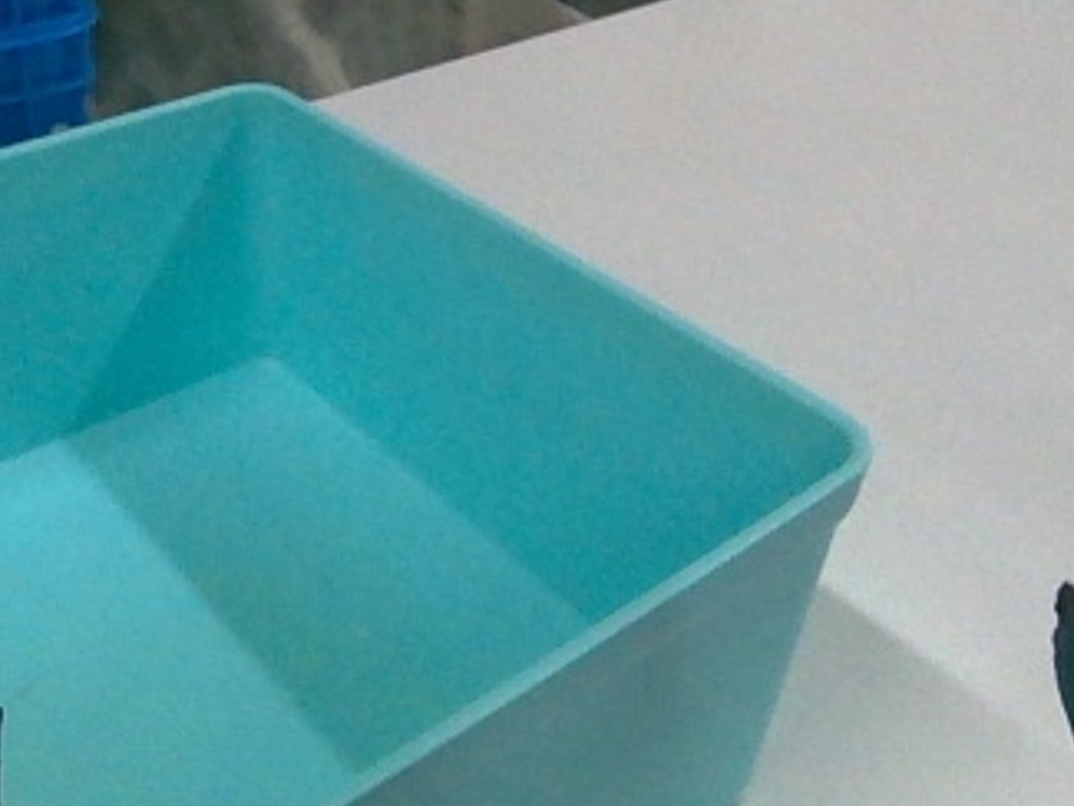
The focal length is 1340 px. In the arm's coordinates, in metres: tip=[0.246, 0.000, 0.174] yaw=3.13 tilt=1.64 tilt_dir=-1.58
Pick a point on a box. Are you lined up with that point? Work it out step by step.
Box: at (398, 553)
Spot straight below the gripper: below the picture
Error right in the picture ≈ -0.013 m
Error up in the picture ≈ 0.222 m
Picture right, in the arm's axes = (cos(yaw), sin(yaw)) = (cos(3.13), sin(3.13)) = (-1.000, 0.012)
Picture up, in the arm's axes = (-sin(yaw), cos(yaw)) = (-0.012, -1.000)
Move = error right · picture right + error up · picture up = -0.013 · (-1.000, 0.012) + 0.222 · (-0.012, -1.000) = (0.010, -0.222) m
New position = tip + move = (0.246, 0.000) + (0.010, -0.222) = (0.256, -0.222) m
Length of the move = √(0.010² + (-0.222)²) = 0.222 m
Lined up (within 0.02 m)? 0.222 ≥ 0.02, so no
